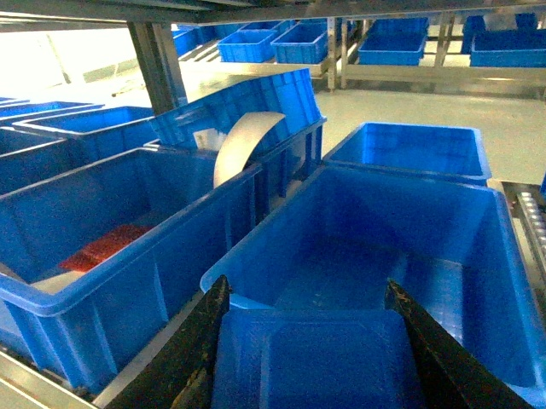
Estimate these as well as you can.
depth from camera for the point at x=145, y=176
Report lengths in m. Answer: 0.858
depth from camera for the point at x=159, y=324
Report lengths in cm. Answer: 51.0
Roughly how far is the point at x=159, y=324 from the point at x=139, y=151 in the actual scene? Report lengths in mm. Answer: 489
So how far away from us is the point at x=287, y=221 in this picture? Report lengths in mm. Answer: 549
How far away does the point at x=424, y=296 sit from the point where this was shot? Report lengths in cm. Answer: 58.3
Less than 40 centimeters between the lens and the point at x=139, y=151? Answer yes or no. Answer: No
